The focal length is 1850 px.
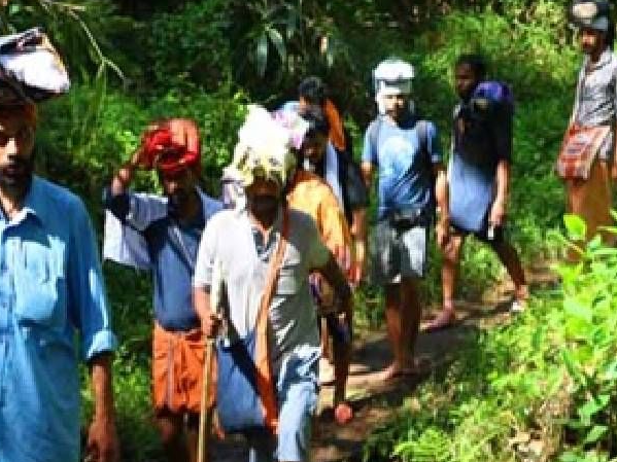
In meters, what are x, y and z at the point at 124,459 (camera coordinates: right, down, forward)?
(-0.87, 1.08, 8.79)

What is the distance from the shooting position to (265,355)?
7035 mm

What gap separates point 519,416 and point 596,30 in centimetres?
274

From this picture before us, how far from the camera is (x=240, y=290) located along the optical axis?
7060mm

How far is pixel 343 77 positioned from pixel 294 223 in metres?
6.94

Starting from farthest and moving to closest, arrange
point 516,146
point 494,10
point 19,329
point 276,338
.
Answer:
point 494,10 → point 516,146 → point 276,338 → point 19,329

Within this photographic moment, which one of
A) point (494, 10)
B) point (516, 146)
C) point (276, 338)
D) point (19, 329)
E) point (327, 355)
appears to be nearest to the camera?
point (19, 329)

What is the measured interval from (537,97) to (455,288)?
4.27m

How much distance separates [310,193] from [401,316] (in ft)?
5.02

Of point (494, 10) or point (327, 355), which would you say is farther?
point (494, 10)

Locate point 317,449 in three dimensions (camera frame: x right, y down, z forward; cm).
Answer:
(4, 104, 879)

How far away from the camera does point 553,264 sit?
11.8 m

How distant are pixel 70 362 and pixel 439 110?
30.9 feet

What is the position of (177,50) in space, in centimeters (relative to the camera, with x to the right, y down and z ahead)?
(-97, -134, 1384)

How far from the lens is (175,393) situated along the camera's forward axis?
7.48 metres

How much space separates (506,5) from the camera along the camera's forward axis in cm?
1625

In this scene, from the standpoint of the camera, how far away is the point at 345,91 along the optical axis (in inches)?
554

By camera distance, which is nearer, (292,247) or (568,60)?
(292,247)

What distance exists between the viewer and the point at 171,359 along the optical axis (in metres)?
7.50

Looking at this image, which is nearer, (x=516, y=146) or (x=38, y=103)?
(x=38, y=103)

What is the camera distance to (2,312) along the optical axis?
518cm

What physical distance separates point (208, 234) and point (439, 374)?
2.66 m

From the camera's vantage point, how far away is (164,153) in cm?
729
